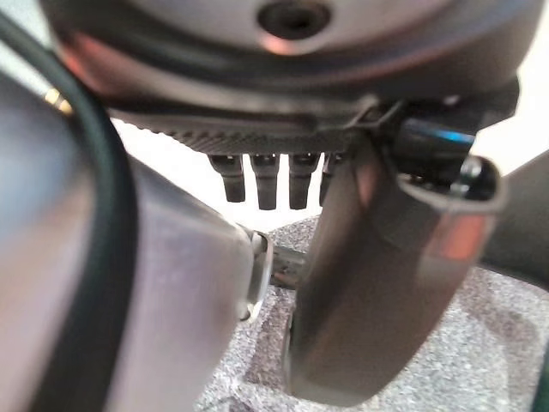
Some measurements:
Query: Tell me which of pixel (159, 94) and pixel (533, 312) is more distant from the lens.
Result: Pixel (533, 312).
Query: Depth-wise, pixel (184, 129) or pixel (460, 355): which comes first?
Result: Pixel (184, 129).
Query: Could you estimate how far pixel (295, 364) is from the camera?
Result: 100 mm.
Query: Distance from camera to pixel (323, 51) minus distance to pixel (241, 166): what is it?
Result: -90 mm.
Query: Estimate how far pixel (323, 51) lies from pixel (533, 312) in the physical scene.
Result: 673 mm.
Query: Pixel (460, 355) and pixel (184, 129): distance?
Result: 580 mm.
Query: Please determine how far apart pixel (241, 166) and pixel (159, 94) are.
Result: 81 mm.
